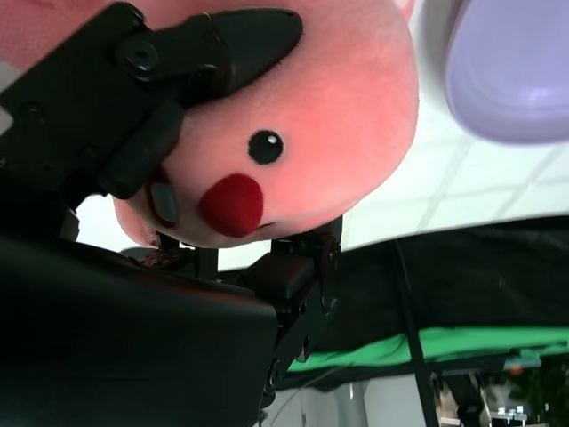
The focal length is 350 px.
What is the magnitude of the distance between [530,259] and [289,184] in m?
0.800

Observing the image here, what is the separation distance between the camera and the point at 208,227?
0.301 ft

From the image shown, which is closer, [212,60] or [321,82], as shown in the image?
[212,60]

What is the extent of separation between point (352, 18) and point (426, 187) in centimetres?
26.6

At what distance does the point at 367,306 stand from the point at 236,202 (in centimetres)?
67.4

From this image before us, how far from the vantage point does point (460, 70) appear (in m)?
0.193

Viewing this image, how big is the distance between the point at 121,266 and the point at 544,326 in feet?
2.761

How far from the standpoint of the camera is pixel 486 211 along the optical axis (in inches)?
15.66

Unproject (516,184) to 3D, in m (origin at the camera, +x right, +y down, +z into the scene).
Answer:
(0.229, -0.032, 0.348)

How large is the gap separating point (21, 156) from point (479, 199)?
400mm

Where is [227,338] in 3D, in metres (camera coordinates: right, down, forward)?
(-0.013, 0.026, 0.073)

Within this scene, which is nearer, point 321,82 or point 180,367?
point 180,367

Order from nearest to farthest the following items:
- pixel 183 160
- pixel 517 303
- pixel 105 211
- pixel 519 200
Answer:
pixel 183 160, pixel 105 211, pixel 519 200, pixel 517 303

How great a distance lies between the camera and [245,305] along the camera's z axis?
79 mm

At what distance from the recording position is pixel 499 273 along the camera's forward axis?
0.703m

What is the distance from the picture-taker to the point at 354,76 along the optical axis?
98mm

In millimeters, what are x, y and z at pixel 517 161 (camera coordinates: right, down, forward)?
(206, -49, 309)

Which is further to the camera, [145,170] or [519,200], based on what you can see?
[519,200]

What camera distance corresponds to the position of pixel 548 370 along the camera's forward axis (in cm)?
318.2

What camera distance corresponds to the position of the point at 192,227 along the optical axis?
0.305 feet

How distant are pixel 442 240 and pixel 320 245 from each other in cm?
67.0

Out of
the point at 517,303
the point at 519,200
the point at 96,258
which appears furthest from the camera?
the point at 517,303

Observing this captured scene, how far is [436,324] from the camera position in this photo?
2.194ft
